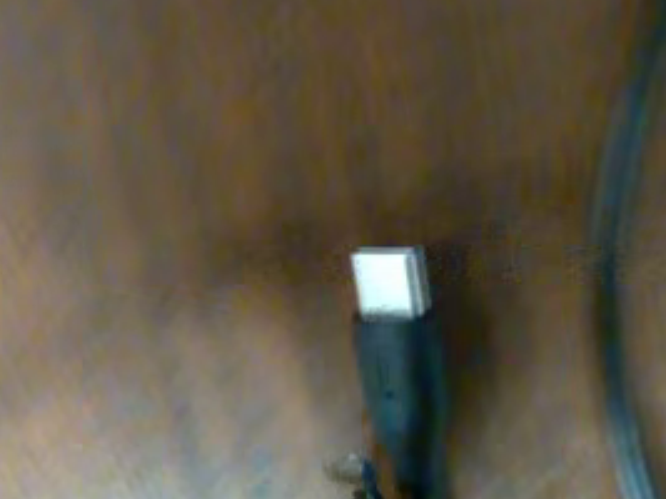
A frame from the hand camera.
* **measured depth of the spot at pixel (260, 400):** 9.9 centimetres
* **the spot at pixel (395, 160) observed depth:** 9.2 centimetres
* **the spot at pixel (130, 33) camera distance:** 8.8 centimetres
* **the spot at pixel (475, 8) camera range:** 8.9 centimetres
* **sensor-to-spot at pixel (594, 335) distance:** 9.9 centimetres
